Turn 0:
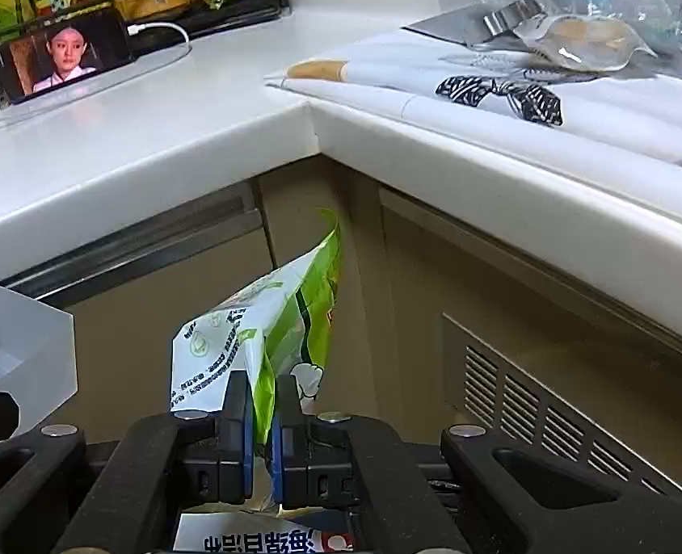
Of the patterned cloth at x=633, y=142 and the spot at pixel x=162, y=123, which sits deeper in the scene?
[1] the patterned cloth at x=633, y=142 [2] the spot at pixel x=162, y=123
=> 2
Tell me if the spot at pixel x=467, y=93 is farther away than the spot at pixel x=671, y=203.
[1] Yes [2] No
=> 1
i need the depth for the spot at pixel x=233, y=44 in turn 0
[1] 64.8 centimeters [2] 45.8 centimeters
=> 1
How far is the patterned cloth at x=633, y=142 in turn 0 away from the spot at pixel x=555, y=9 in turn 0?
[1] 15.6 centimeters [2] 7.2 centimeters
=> 1
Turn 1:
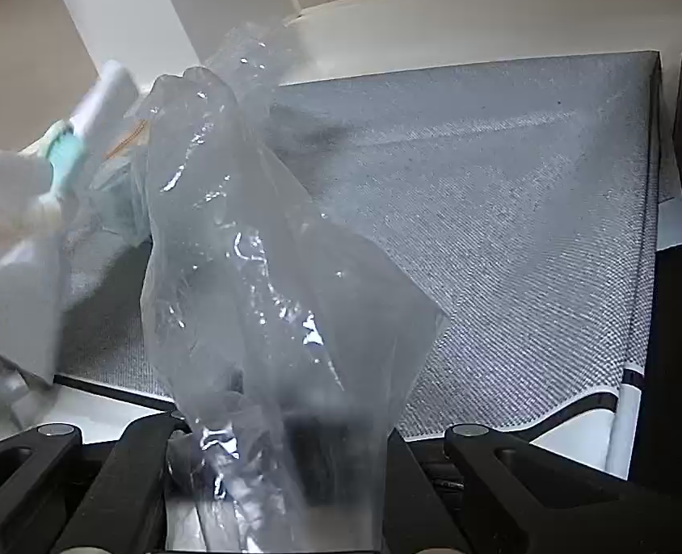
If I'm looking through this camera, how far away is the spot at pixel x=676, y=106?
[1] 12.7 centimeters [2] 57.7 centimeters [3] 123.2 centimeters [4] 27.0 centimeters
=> 4
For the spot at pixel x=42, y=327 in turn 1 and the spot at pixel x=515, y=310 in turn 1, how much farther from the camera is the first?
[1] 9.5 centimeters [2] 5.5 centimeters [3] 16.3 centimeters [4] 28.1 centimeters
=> 2
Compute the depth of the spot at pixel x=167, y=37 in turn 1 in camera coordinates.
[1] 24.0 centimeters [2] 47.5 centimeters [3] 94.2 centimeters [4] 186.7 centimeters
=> 2
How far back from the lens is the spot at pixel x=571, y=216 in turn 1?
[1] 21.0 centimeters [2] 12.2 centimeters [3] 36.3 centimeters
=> 1
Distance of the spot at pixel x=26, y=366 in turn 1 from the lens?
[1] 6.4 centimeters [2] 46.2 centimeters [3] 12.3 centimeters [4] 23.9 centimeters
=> 4
